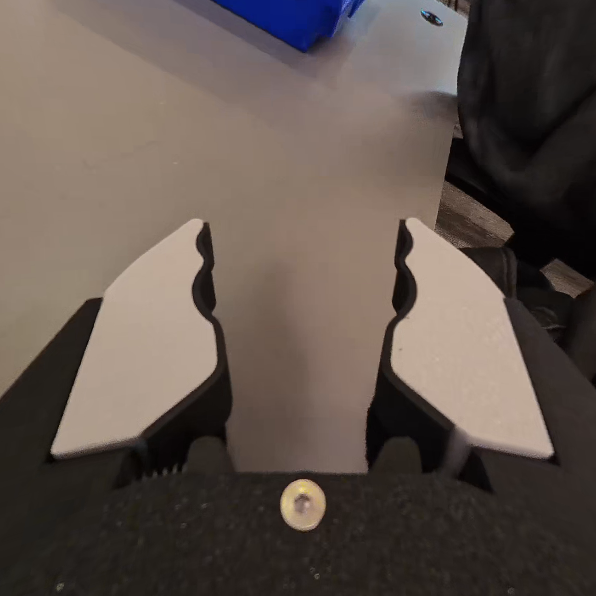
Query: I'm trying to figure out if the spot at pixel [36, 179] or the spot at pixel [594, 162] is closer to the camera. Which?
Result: the spot at pixel [36, 179]
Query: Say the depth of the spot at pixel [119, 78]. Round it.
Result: 24 cm
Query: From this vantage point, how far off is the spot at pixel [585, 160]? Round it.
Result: 30 cm
